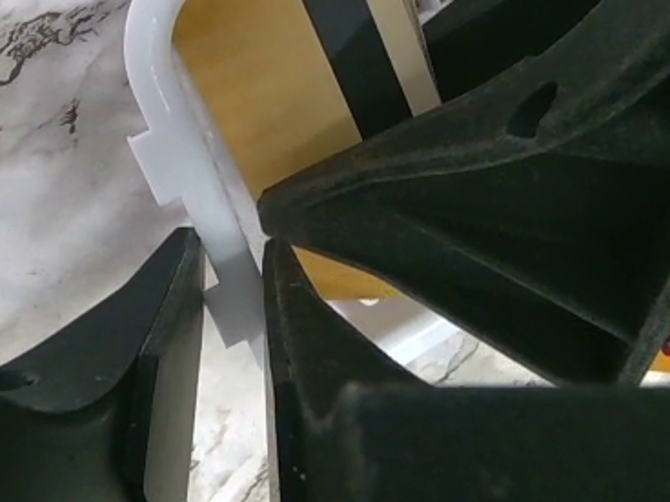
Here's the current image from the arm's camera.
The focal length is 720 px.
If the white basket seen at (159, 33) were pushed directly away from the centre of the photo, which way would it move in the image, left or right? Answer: left
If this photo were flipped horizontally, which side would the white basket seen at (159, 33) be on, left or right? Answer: right
